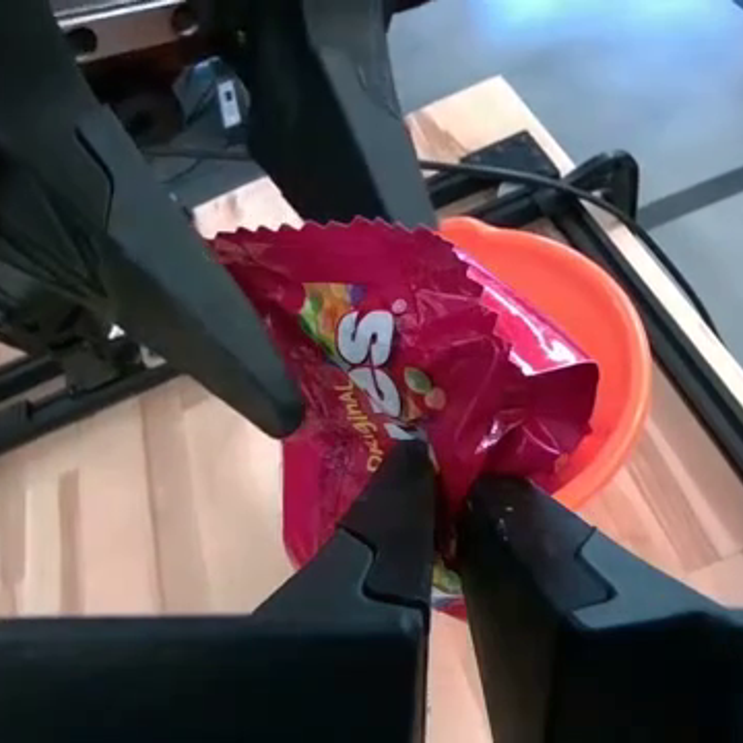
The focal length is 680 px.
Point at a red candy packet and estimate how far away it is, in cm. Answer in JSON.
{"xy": [426, 360], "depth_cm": 10.0}
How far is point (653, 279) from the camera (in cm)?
46.1
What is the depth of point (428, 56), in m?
2.20
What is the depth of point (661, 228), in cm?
154.4
